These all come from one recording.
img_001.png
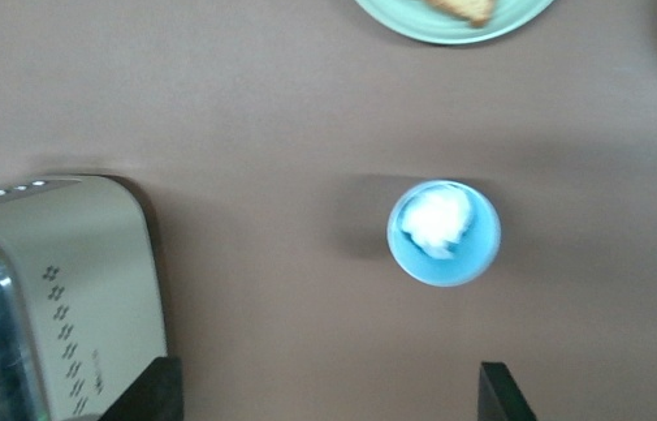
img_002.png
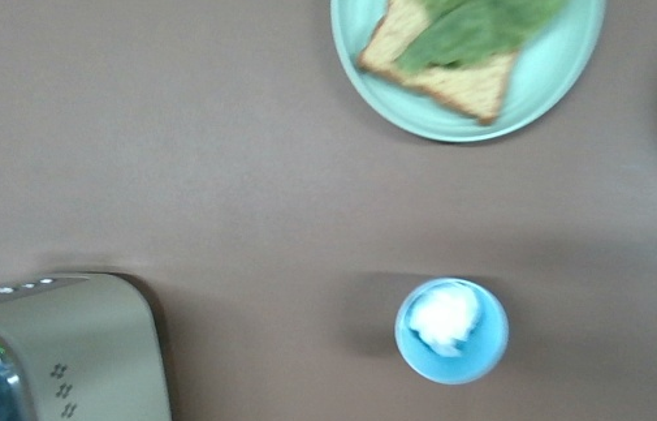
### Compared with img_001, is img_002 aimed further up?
yes

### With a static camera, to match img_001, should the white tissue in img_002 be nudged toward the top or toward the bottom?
toward the top

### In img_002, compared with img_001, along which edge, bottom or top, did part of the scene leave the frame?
bottom

